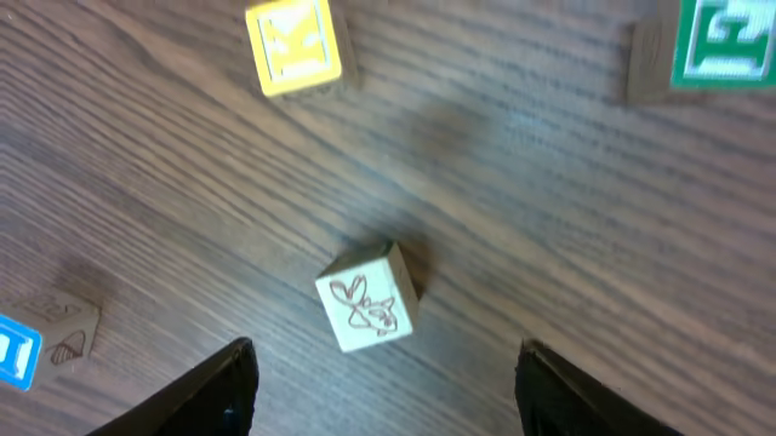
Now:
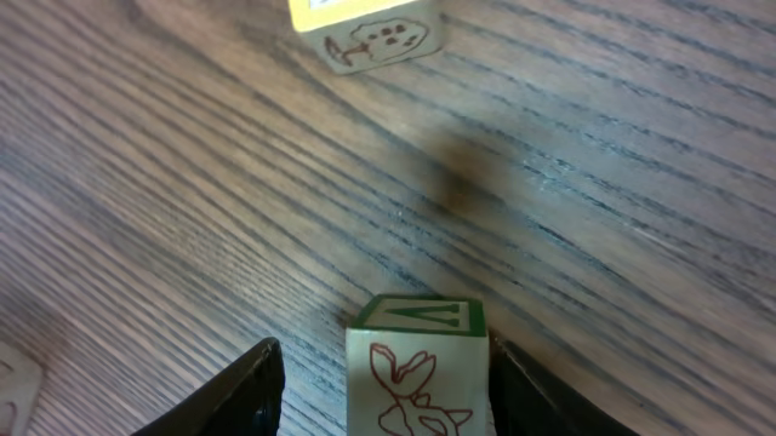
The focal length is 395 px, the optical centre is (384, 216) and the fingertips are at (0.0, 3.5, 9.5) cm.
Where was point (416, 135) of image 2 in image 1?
[346, 145]
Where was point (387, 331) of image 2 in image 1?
[336, 273]
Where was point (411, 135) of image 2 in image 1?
[343, 145]
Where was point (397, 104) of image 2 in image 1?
[333, 126]
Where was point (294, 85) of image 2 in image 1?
[265, 112]
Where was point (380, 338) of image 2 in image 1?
[333, 278]
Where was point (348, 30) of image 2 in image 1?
[296, 91]
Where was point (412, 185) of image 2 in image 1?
[345, 178]
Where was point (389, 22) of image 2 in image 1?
[321, 85]
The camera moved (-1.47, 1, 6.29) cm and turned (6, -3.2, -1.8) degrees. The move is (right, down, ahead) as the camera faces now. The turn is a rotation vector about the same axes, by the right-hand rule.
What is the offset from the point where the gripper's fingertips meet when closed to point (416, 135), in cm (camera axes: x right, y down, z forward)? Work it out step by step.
Same point in image 1: (346, 145)
Lens distortion: small
Corrected for the turn = (346, 145) rotated by (-6, 3.2, 1.8) degrees = (370, 186)
Disparity in y = 186 - 135 = 51 px
Pixels from centre = 186 - 216 = -30 px
Depth = (focal length · move down - pixels from centre · move ahead) / disparity = (395 · 1 - (-30) · 6.29) / 51 = (395 - (-188.7)) / 51 = 583.7 / 51 = 11.4 cm
Right of the camera = (x - centre x) · depth / focal length = (416 - 384) · 11.4 / 395 = 0.9 cm
Down from the camera = (y - centre y) · depth / focal length = (135 - 216) · 11.4 / 395 = -2.3 cm
Offset = (right, down, depth) - fingertips = (0.9, -2.3, 11.4) - (0.0, 3.5, 9.5) = (0.9, -5.8, 1.9) cm
Between the fingers? no
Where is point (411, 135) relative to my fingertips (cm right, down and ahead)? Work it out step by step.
Same point in image 1: (343, 145)
Lens distortion: small
Corrected for the turn = (343, 145) rotated by (-6, 3.2, 1.8) degrees = (367, 186)
Disparity in y = 186 - 135 = 51 px
Pixels from centre = 186 - 216 = -30 px
Depth = (focal length · move down - pixels from centre · move ahead) / disparity = (395 · 1 - (-30) · 6.29) / 51 = (395 - (-188.7)) / 51 = 583.7 / 51 = 11.4 cm
Right of the camera = (x - centre x) · depth / focal length = (411 - 384) · 11.4 / 395 = 0.8 cm
Down from the camera = (y - centre y) · depth / focal length = (135 - 216) · 11.4 / 395 = -2.3 cm
Offset = (right, down, depth) - fingertips = (0.8, -2.3, 11.4) - (0.0, 3.5, 9.5) = (0.8, -5.8, 1.9) cm
Between the fingers? no
